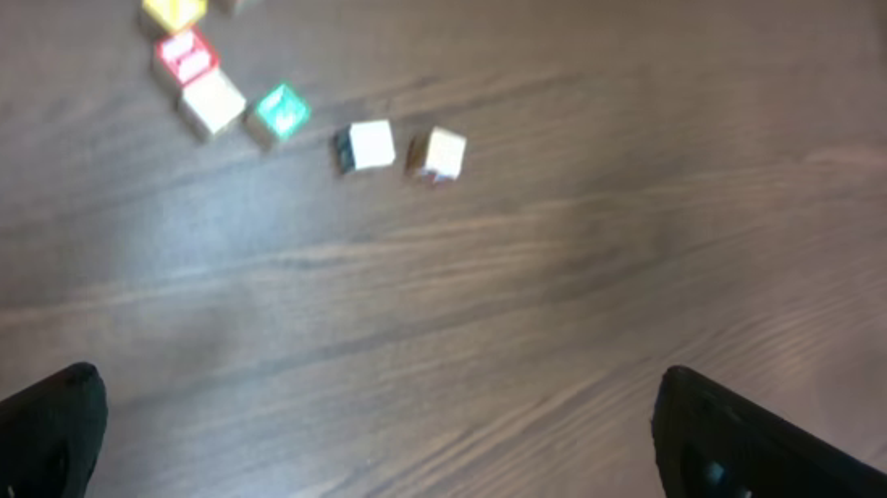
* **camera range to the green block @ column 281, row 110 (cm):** 35.1
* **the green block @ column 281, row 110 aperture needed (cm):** 3.0
